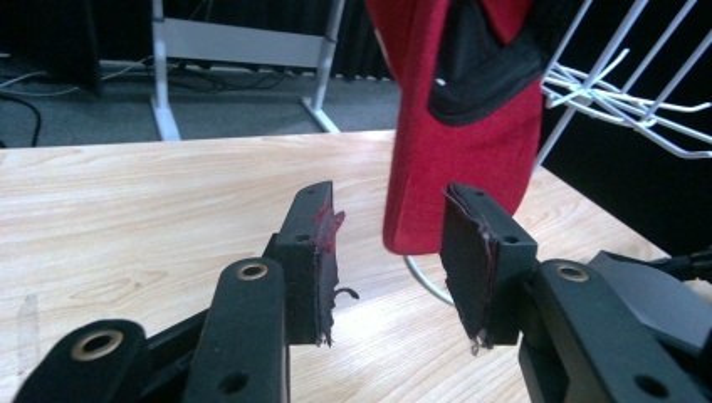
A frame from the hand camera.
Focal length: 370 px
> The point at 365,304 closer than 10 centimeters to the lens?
Nope.
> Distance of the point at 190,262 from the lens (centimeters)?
30.3
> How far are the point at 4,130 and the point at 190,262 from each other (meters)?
1.444
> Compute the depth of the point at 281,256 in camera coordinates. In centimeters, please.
7.5
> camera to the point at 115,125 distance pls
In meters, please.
1.423
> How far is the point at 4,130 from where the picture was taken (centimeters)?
123.6
